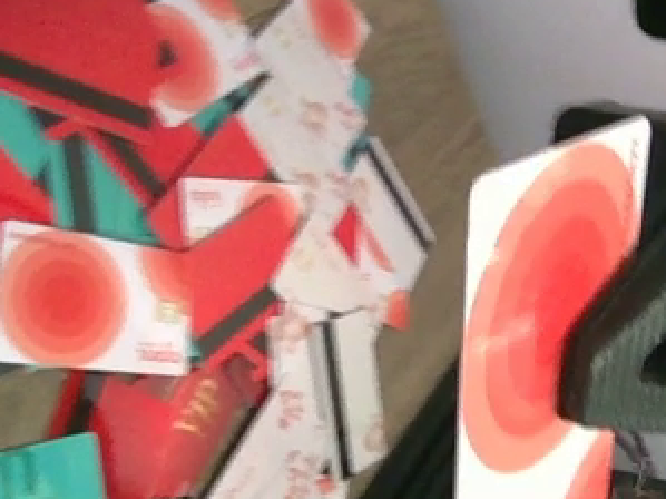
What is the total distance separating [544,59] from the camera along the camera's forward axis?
669 mm

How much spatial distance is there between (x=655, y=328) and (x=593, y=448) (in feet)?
0.090

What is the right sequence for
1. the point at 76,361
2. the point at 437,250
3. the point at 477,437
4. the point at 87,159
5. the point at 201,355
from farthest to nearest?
the point at 437,250, the point at 201,355, the point at 87,159, the point at 76,361, the point at 477,437

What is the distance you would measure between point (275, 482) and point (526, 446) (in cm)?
30.5

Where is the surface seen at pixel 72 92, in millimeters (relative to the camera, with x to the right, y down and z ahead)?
(-110, -67, 377)

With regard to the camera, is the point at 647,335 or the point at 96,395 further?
the point at 96,395

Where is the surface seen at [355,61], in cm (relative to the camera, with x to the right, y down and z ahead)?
(1.5, -11.8, 54.5)

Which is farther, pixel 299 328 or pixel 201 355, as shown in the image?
pixel 299 328

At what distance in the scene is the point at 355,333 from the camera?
49.5 cm

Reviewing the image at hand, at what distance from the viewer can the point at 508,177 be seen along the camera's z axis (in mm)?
119

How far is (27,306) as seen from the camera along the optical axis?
1.126 ft

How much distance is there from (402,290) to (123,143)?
215 mm

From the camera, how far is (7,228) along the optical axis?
1.129 ft

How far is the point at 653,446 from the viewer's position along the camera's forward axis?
2.599 feet

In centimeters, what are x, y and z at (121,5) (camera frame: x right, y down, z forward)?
(-9.6, -11.2, 40.5)

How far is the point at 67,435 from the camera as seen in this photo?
13.86 inches

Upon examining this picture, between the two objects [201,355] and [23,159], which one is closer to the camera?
[23,159]

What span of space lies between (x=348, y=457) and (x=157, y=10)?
25.1cm

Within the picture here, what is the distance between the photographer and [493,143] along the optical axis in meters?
0.726

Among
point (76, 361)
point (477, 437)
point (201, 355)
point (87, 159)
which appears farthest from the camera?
point (201, 355)

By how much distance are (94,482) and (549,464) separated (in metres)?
0.252

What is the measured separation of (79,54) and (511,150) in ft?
1.399

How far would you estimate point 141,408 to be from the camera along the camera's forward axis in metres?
0.381
